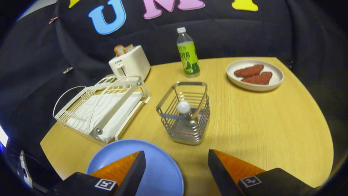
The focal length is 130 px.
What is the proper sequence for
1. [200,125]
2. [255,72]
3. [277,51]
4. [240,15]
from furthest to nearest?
[277,51]
[240,15]
[255,72]
[200,125]

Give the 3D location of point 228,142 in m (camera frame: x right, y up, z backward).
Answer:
(0.103, -0.097, -0.214)

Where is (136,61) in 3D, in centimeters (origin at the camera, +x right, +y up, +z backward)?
(-15.7, 17.7, -50.6)

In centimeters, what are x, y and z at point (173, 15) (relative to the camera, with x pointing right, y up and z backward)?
(-1.0, 50.1, -53.8)

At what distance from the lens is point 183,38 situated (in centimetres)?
38.7

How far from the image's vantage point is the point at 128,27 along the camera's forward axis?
2.044 feet

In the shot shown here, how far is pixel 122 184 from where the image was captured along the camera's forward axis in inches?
2.71

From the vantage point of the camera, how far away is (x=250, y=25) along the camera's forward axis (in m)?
0.48

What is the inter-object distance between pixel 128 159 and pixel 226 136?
191 mm

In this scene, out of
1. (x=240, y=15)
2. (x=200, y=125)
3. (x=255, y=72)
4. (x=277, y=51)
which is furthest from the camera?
(x=277, y=51)

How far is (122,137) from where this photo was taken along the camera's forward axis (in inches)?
12.03

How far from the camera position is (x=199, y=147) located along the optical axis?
0.744ft

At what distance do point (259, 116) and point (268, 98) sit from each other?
8.0 centimetres

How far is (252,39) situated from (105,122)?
2.564ft

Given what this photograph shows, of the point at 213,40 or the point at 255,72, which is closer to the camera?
the point at 255,72

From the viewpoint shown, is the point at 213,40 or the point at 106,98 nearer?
the point at 106,98

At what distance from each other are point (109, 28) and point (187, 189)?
95.1 centimetres

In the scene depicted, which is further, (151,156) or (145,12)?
(145,12)

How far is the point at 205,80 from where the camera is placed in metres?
0.43

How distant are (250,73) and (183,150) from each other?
34.3 centimetres

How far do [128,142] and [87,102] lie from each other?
46.3cm

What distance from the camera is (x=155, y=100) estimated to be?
40.8cm

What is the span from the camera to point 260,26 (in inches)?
18.38
